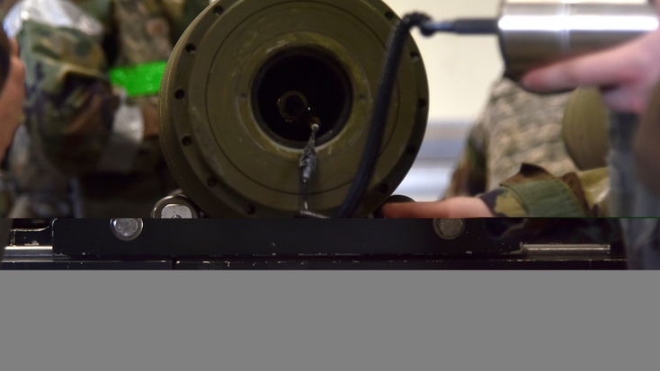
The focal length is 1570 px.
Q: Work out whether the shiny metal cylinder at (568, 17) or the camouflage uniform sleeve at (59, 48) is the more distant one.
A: camouflage uniform sleeve
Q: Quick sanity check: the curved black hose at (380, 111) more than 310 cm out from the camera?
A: No
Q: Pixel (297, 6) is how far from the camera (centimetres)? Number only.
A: 215.6
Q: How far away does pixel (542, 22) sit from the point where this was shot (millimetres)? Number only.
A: 1994
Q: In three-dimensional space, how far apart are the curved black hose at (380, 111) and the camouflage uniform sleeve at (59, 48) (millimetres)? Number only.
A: 592
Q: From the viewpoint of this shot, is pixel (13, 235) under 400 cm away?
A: Yes
